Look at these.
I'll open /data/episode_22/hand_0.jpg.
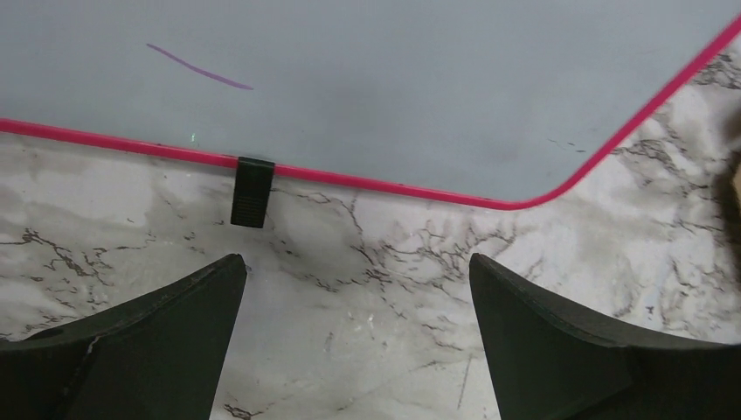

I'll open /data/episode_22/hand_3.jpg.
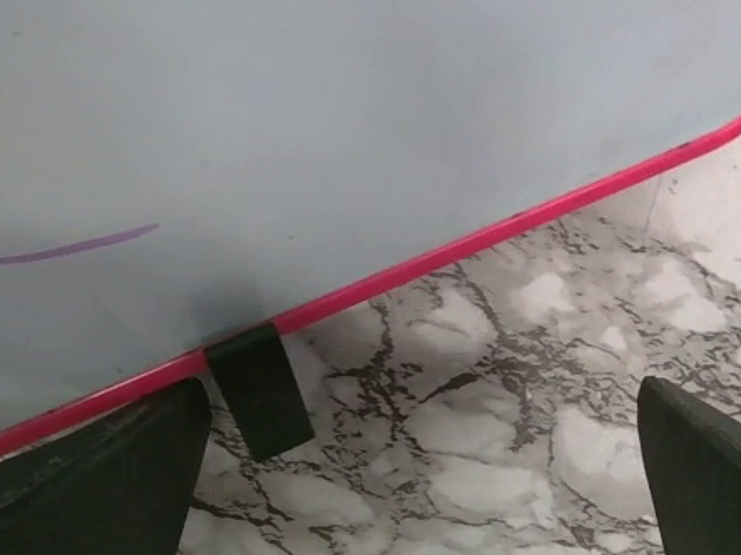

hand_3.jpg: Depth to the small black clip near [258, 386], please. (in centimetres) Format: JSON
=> {"result_cm": 13.3}
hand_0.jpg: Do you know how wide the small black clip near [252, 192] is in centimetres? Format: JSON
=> {"result_cm": 1.4}
